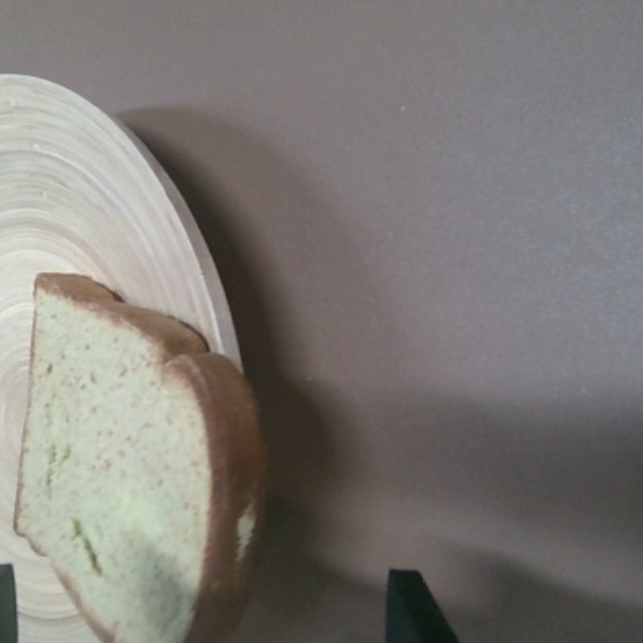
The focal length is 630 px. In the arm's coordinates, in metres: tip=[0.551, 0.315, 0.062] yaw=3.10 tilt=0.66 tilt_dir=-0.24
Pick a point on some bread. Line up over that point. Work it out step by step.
Bread: pixel (141, 461)
Spot straight below the gripper: (238, 572)
Gap right in the image: about -0.036 m
Gap up in the image: about 0.029 m
Image right, in the arm's axes = (cos(yaw), sin(yaw)) = (cos(3.10), sin(3.10)) = (-0.999, 0.042)
Image up, in the arm's axes = (-sin(yaw), cos(yaw)) = (-0.042, -0.999)
Move = gap right * image right + gap up * image up = -0.036 * (-0.999, 0.042) + 0.029 * (-0.042, -0.999) = (0.035, -0.030) m
Target = tip + move = (0.551, 0.315) + (0.035, -0.030) = (0.586, 0.285) m
Length of the move = sqrt(0.035^2 + (-0.030)^2) = 0.046 m
Lined up already (within 0.02 m)? 0.046 >= 0.02, so no
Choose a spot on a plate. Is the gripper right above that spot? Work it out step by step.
Plate: pixel (10, 183)
Spot straight below the gripper: (238, 572)
Gap right in the image: about -0.147 m
Gap up in the image: about 0.141 m
Image right, in the arm's axes = (cos(yaw), sin(yaw)) = (cos(3.10), sin(3.10)) = (-0.999, 0.042)
Image up, in the arm's axes = (-sin(yaw), cos(yaw)) = (-0.042, -0.999)
Move = gap right * image right + gap up * image up = -0.147 * (-0.999, 0.042) + 0.141 * (-0.042, -0.999) = (0.141, -0.147) m
Target = tip + move = (0.551, 0.315) + (0.141, -0.147) = (0.692, 0.168) m
Length of the move = sqrt(0.141^2 + (-0.147)^2) = 0.204 m
Lined up (within 0.02 m)? 0.204 >= 0.02, so no
